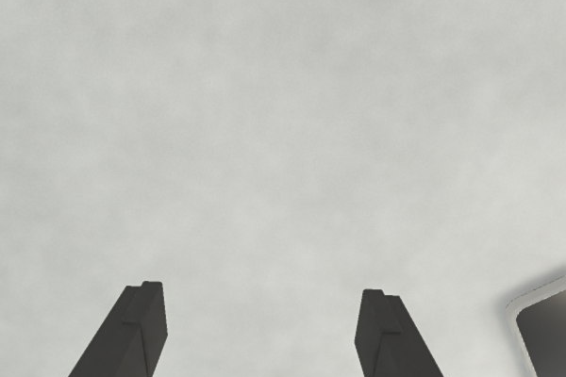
Can you tell which is nearer the fingertips, the surface at (545,58) or the surface at (3,108)? Reply in plain English.
Answer: For the surface at (545,58) versus the surface at (3,108), the item nearer the tool tip is the surface at (3,108).
Is the surface at (193,257) on the left or right of the gripper as seen in the photo? Reply in plain English.
Answer: To bring the tool in line with the surface at (193,257), nudge it left.
gripper pushed 0.04 meters where it points... still short of the surface at (193,257)?
Answer: yes
